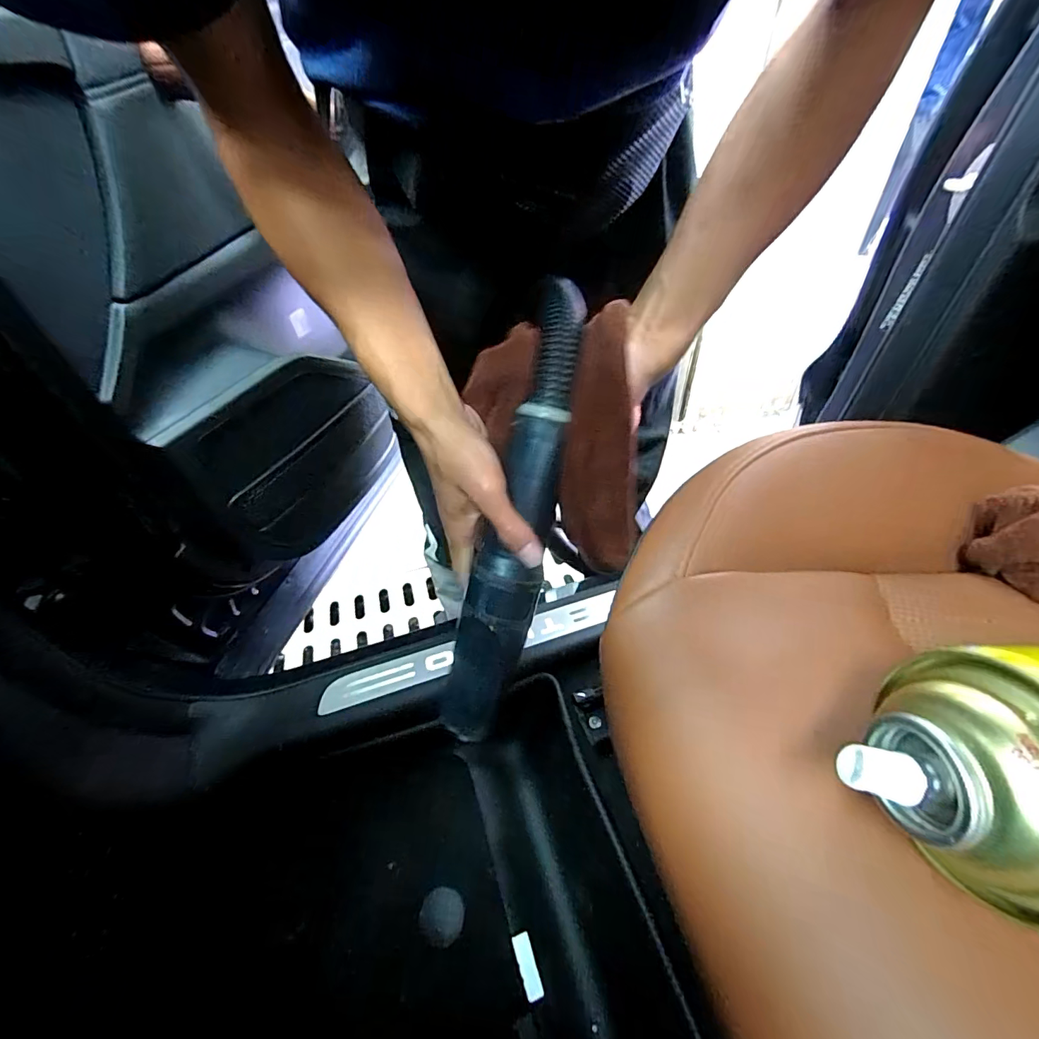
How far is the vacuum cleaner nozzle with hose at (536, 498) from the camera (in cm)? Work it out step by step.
Edges: (577, 290), (466, 743)
Physical size: about 36.1 cm
Size in pixels = sqrt((577 - 466)^2 + (743 - 290)^2) = 466 px
Focal length: about 460 px
Distance from the camera = focal length * physical size / size in pixels = 460 * 36.1 / 466 = 35.6 cm
